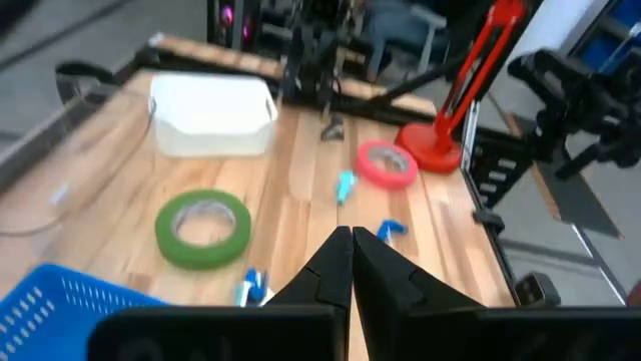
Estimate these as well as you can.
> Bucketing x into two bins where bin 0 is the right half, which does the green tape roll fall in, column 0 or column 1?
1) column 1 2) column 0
1
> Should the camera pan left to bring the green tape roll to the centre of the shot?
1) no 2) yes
2
